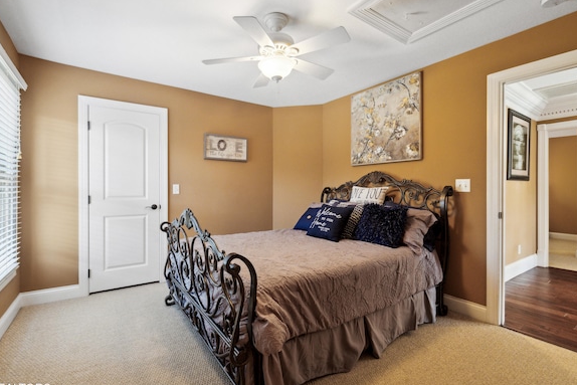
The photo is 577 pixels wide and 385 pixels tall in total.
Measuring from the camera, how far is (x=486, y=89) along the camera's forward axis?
2608mm

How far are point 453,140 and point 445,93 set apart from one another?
48 centimetres

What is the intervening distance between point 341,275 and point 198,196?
2606 millimetres

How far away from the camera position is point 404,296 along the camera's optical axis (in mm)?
2282

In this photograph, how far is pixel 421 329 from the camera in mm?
2465

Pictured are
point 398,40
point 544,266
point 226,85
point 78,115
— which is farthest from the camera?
point 544,266

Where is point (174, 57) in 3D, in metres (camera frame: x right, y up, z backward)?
(-1.17, 1.38, -2.88)

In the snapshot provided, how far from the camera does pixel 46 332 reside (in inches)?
91.4

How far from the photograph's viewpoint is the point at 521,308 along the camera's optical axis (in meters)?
2.91

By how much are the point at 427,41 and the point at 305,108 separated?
217cm

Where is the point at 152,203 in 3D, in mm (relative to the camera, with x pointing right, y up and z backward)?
(-1727, -141, -3540)

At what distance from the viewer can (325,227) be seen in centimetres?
286

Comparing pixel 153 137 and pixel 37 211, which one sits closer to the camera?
pixel 37 211

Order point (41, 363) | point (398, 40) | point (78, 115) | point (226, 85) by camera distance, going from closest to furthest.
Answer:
point (41, 363), point (398, 40), point (78, 115), point (226, 85)

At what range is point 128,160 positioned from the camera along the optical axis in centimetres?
338

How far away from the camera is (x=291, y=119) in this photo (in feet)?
14.9

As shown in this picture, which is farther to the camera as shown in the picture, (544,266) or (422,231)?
(544,266)

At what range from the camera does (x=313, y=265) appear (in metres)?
1.92

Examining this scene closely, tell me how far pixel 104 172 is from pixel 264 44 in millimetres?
2448

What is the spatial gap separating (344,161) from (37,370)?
371 centimetres

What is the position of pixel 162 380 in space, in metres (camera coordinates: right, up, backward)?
(-0.80, -1.19, -1.77)

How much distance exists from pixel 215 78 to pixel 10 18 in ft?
5.90

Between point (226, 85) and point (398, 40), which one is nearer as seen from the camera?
point (398, 40)
